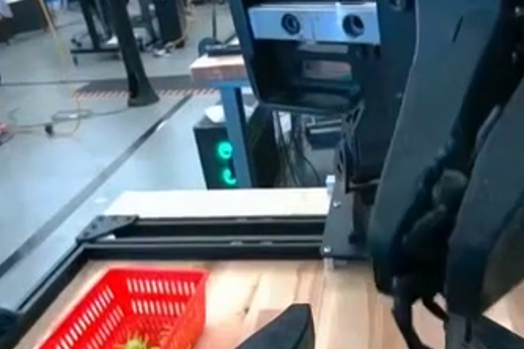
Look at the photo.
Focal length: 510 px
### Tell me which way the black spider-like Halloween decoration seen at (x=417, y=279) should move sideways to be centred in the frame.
left

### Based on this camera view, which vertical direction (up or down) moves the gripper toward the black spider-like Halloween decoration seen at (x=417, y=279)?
up

